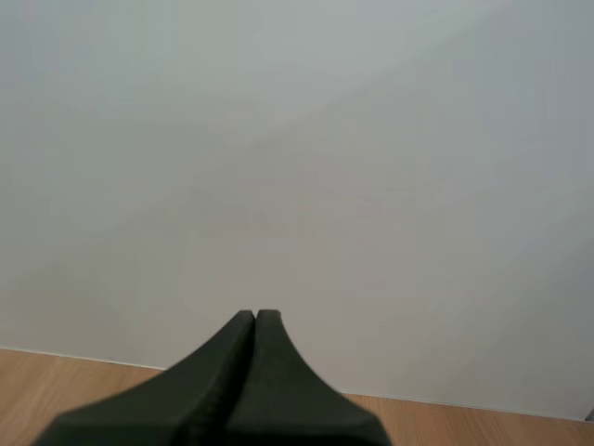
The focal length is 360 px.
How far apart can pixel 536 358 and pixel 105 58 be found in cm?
52.5

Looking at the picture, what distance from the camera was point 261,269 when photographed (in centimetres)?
36.1

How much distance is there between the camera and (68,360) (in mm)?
423

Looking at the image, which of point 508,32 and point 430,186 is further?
point 430,186

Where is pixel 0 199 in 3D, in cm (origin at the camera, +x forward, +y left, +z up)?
(33.2, 27.8, 2.6)

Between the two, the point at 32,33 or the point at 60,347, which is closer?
the point at 32,33

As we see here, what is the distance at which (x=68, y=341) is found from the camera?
41.7cm

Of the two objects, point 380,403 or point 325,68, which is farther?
point 380,403

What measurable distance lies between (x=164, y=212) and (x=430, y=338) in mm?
311

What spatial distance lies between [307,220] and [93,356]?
0.315 metres

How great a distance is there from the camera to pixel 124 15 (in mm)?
260

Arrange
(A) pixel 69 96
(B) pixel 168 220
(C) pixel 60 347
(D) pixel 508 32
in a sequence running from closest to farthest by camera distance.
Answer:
(D) pixel 508 32, (A) pixel 69 96, (B) pixel 168 220, (C) pixel 60 347

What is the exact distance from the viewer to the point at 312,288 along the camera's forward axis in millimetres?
371

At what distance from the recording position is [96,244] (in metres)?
0.353

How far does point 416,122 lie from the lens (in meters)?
0.291

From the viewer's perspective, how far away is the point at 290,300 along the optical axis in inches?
14.91

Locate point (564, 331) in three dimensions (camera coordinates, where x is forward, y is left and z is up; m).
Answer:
(0.389, -0.290, -0.114)

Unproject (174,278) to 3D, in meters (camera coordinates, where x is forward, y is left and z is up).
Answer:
(0.369, 0.129, -0.053)

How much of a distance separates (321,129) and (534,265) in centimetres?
25.0

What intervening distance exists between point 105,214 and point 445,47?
12.74 inches

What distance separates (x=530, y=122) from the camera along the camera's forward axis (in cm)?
29.0

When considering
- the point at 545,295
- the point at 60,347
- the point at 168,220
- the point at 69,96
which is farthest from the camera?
the point at 60,347

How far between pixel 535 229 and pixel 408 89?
183mm
